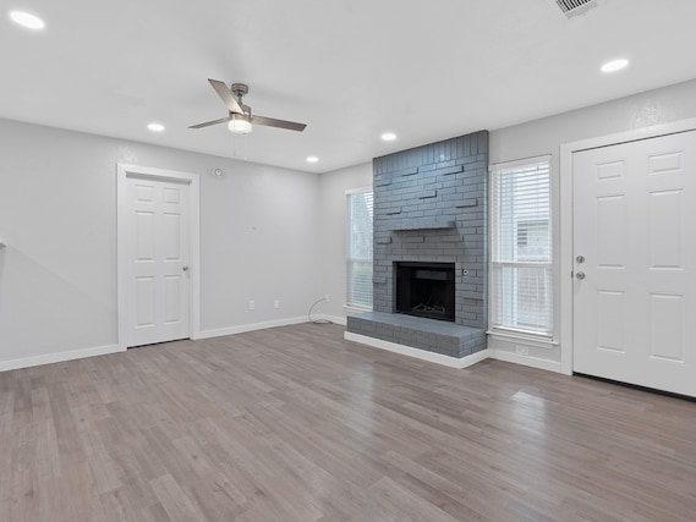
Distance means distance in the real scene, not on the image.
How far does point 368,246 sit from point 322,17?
3774mm

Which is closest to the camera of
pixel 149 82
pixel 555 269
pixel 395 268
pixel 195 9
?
pixel 195 9

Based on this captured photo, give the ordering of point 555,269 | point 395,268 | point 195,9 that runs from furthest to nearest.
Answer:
point 395,268 → point 555,269 → point 195,9

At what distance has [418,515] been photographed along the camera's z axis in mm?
1660

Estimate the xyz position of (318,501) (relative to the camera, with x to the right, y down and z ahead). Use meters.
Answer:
(-0.14, 1.15, 1.74)

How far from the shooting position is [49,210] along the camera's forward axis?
3.80 m

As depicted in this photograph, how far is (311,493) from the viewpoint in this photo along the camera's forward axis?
1.80m

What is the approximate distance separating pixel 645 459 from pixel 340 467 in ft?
5.75

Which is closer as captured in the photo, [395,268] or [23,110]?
[23,110]

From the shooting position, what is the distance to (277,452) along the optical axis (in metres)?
2.15

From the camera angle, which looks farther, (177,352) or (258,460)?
(177,352)

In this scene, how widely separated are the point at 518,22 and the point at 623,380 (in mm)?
3077

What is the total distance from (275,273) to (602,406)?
14.3 feet

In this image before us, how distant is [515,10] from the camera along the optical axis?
2.10 meters

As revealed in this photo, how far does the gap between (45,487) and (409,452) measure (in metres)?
1.94

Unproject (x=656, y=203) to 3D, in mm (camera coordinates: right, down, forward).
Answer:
(2574, -482, 3167)

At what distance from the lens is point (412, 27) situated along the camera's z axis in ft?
7.30

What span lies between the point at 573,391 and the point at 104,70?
457 centimetres

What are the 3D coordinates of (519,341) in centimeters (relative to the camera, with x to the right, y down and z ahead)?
(182, 86, 396)

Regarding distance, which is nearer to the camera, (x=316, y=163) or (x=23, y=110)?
(x=23, y=110)

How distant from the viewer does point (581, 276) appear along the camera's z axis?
355 centimetres

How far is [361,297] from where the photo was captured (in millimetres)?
5784

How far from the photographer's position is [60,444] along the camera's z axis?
2.20 m
